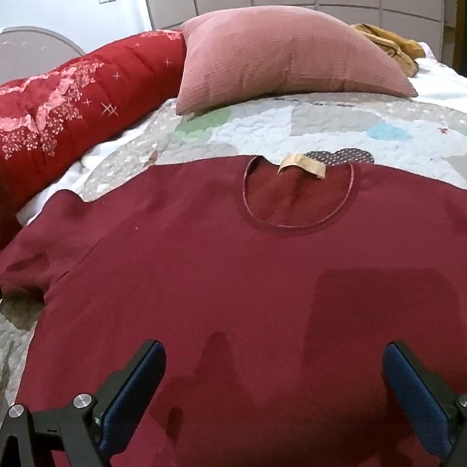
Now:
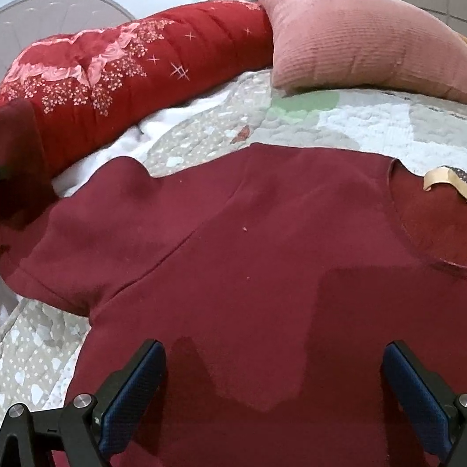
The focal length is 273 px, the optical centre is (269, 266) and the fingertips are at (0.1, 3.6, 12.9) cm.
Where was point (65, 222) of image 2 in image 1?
[26, 242]
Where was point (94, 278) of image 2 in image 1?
[45, 274]
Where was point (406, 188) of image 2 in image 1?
[264, 177]
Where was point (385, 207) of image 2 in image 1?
[236, 195]
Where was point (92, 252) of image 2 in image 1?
[44, 258]
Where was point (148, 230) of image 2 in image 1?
[78, 238]
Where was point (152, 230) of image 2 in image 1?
[81, 237]
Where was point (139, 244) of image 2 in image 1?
[72, 247]
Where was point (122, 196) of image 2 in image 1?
[62, 219]
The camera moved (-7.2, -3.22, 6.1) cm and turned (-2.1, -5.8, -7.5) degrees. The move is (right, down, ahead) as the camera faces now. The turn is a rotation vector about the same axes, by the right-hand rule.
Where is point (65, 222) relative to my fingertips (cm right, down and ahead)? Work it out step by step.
In image 1: (26, 242)
Lens distortion: too large to triangulate
Estimated depth ≈ 15.9 cm
Right of the camera ≈ -15.2 cm
Down from the camera ≈ -3.3 cm
From the fingertips = (right, down, depth) − fingertips = (-15.2, -3.3, 15.9) − (0.1, 3.6, 12.9) = (-15.3, -6.9, 3.0) cm
Between the fingers? no
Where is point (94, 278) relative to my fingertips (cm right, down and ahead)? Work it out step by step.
In image 1: (45, 274)
Lens distortion: too large to triangulate
Estimated depth ≈ 13.8 cm
Right of the camera ≈ -10.4 cm
Down from the camera ≈ 0.7 cm
From the fingertips = (right, down, depth) − fingertips = (-10.4, 0.7, 13.8) − (0.1, 3.6, 12.9) = (-10.5, -2.9, 0.9) cm
Between the fingers? no
